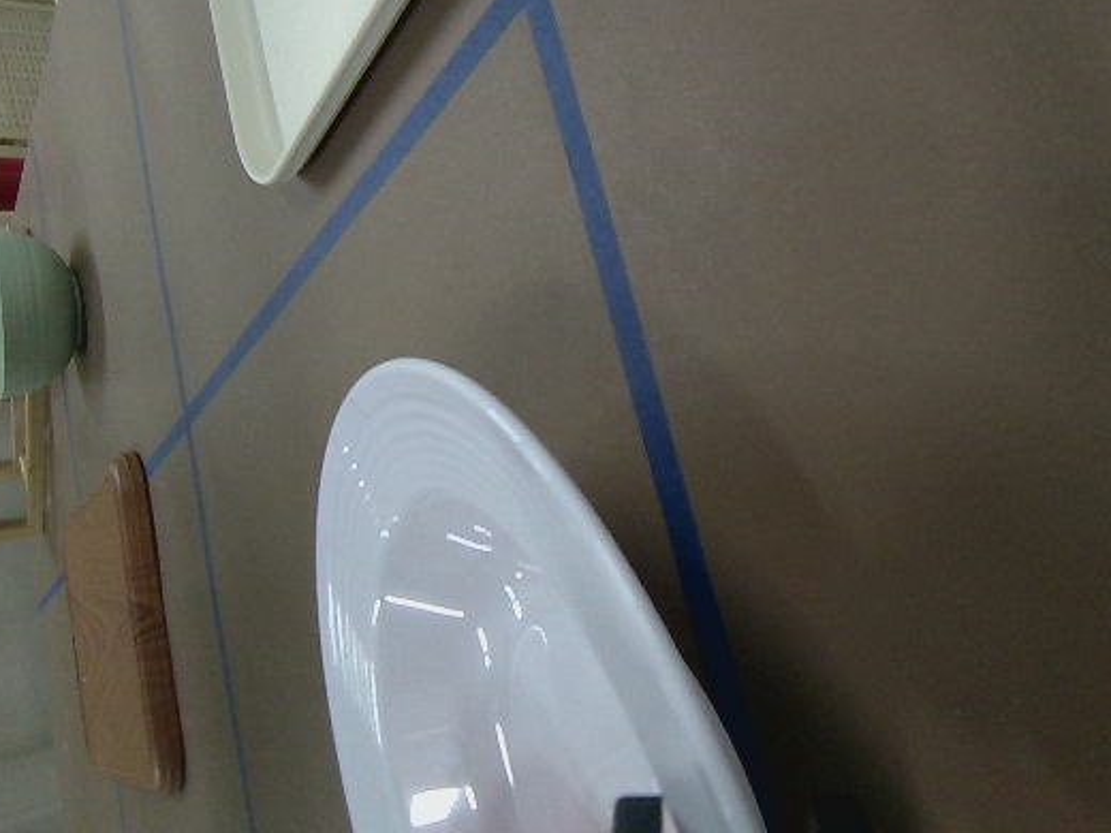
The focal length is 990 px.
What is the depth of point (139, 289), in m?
0.61
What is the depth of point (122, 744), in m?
0.69
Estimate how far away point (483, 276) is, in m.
0.27
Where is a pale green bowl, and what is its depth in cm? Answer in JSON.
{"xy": [35, 308], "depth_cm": 73.6}
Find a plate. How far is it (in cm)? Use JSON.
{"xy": [513, 688], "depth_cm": 23.8}
